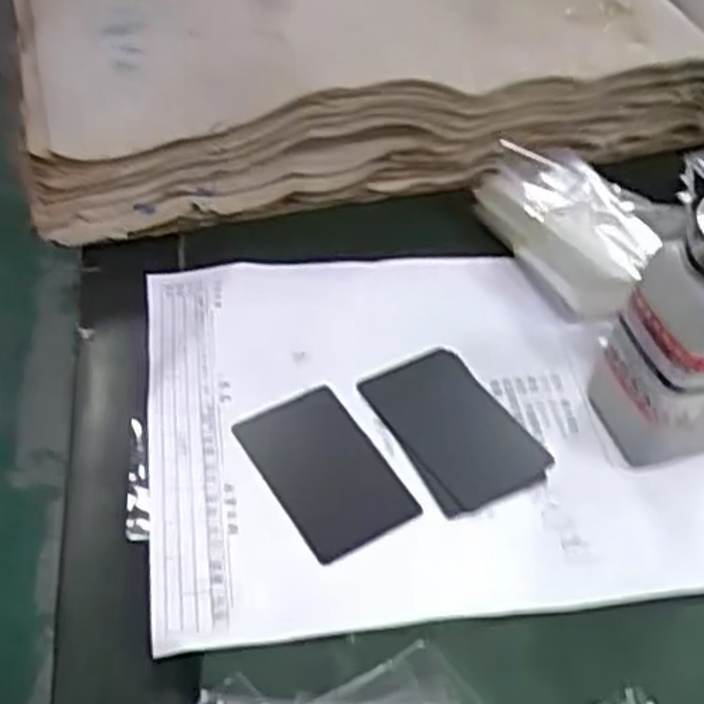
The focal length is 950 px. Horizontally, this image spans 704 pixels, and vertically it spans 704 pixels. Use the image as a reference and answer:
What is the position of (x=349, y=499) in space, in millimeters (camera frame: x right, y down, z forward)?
(-1, 66, 425)

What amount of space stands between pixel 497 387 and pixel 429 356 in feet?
0.125

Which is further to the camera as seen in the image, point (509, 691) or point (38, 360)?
point (38, 360)

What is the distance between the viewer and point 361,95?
1.682 feet

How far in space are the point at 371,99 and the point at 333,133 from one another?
2.9 cm

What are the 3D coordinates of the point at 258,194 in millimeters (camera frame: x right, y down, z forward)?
(-53, -90, 536)

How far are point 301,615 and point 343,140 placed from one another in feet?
0.884

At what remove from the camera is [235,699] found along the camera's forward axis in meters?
0.361

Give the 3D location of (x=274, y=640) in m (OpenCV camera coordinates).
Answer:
(-0.031, 0.115, 0.379)

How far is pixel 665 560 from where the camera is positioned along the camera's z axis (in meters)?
0.415

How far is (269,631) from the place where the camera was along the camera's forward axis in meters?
0.382

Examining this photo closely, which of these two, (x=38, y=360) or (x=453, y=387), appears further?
(x=38, y=360)

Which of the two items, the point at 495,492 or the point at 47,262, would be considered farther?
the point at 47,262

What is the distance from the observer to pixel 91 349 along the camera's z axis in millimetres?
498

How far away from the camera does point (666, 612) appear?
0.400 metres

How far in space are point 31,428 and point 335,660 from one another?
142.9cm

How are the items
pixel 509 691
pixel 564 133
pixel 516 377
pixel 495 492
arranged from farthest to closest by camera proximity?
1. pixel 564 133
2. pixel 516 377
3. pixel 495 492
4. pixel 509 691

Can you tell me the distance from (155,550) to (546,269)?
258 mm

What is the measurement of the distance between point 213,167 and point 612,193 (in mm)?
220

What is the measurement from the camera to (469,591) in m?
0.398

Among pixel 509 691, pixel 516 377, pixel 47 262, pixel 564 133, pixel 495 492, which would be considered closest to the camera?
pixel 509 691

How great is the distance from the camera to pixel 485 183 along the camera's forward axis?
0.549m

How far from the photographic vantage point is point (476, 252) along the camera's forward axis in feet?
1.776
